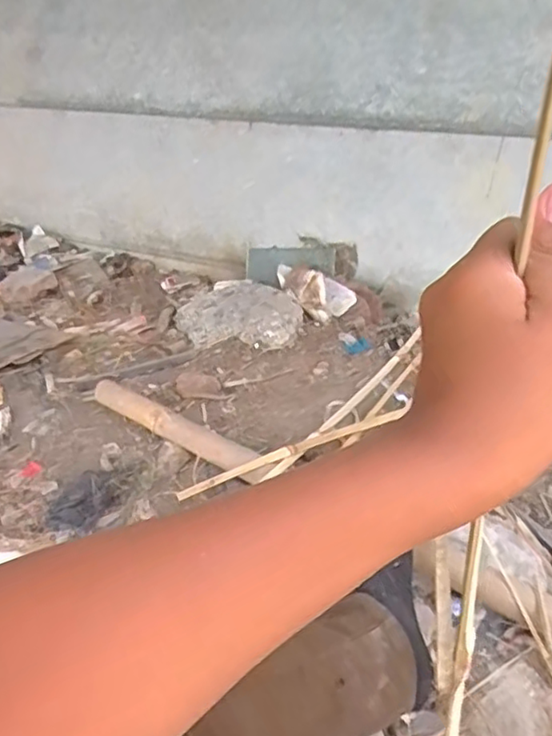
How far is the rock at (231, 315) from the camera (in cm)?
141.1
